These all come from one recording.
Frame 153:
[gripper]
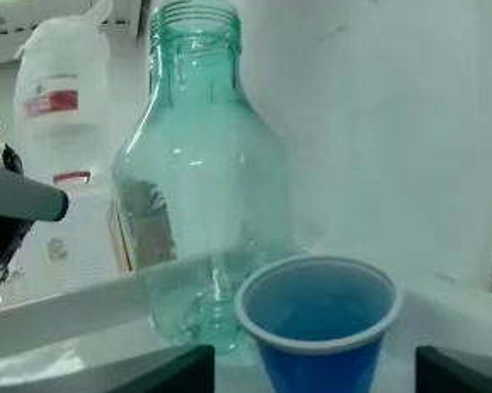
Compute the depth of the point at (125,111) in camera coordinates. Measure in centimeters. Estimated at 347.1 centimeters.
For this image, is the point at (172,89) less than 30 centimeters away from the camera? Yes.
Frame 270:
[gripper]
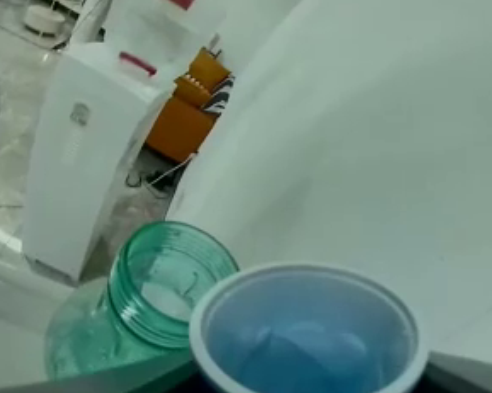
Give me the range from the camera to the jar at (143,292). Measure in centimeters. About 11.7 centimeters from the camera.
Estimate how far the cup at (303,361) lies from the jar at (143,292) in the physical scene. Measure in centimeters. Around 8.0 centimeters, point to point.
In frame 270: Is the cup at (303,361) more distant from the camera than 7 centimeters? Yes.
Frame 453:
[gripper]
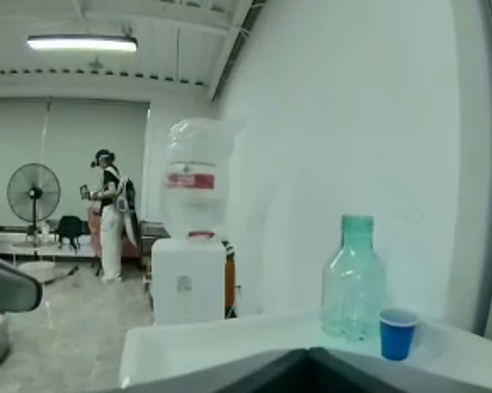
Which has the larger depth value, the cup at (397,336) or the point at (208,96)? the point at (208,96)
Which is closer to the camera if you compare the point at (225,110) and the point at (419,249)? Going with the point at (419,249).
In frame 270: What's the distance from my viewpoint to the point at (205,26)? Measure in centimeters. About 63.7 centimeters.
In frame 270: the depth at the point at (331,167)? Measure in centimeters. It's 27.3 centimeters away.
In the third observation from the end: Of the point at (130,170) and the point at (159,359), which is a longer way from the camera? The point at (130,170), it's more distant.
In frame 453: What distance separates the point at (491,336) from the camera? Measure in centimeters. About 32.2 centimeters.
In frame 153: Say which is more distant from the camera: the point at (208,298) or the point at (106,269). The point at (106,269), by depth.
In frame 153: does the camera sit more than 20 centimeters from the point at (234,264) No.
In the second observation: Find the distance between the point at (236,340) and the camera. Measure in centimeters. About 9.3 centimeters from the camera.
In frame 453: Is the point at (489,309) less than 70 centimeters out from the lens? Yes.
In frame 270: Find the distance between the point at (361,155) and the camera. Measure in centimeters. About 23.5 centimeters from the camera.
